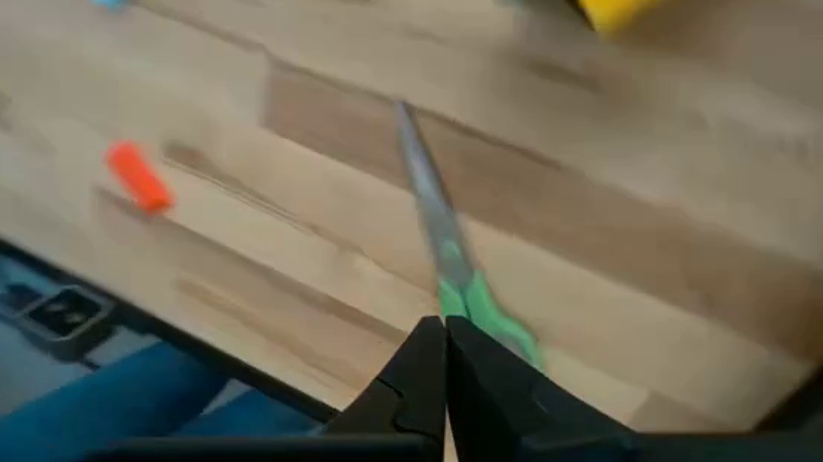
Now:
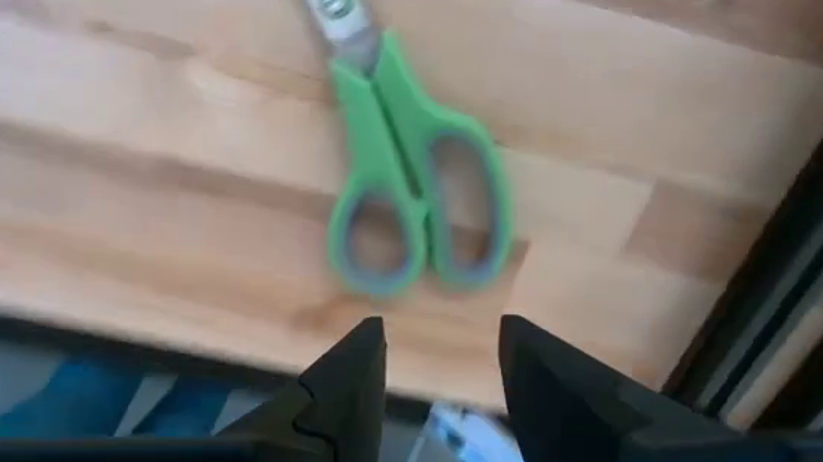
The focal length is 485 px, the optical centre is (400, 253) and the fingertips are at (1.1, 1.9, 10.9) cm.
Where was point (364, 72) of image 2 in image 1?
[459, 288]
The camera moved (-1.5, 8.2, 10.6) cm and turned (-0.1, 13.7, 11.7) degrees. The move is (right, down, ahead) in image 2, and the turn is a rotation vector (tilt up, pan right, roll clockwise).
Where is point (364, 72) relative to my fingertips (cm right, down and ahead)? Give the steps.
Same point in image 1: (459, 288)
Lens distortion: small
Without the rotation = (459, 288) rotated by (0.1, -13.7, -11.7) degrees = (349, 286)
Disparity in y = 286 − 72 = 214 px
Pixels from centre = 286 − 253 = 33 px
Depth = (focal length × move down − pixels from centre × move ahead) / disparity = (485 × 8.2 − 33 × 10.6) / 214 = (3977 − 349.8) / 214 = 3627.2 / 214 = 16.9 cm
Right of the camera = (x − centre x) × depth / focal length = (364 − 400) × 16.9 / 485 = -1.3 cm
Down from the camera = (y − centre y) × depth / focal length = (72 − 253) × 16.9 / 485 = -6.3 cm
Offset = (right, down, depth) − fingertips = (-1.3, -6.3, 16.9) − (1.1, 1.9, 10.9) = (-2.4, -8.2, 6.0) cm
Between the fingers? no
